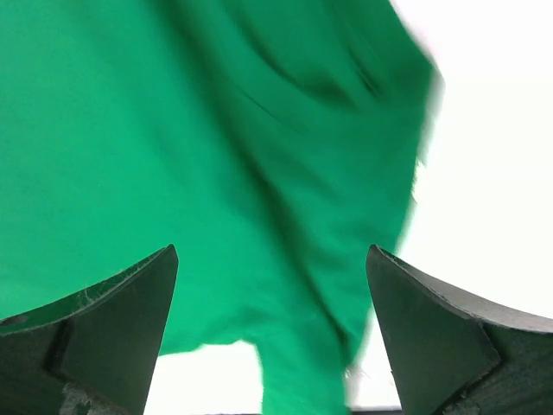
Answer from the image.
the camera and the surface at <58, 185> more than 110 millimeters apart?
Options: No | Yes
Yes
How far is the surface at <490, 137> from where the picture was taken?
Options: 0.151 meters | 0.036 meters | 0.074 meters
0.151 meters
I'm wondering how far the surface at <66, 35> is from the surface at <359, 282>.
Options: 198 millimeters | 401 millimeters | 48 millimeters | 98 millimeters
198 millimeters
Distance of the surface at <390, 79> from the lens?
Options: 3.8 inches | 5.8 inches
5.8 inches
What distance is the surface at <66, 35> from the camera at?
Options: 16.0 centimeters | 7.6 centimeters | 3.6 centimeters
16.0 centimeters
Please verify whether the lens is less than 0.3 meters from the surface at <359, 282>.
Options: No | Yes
Yes
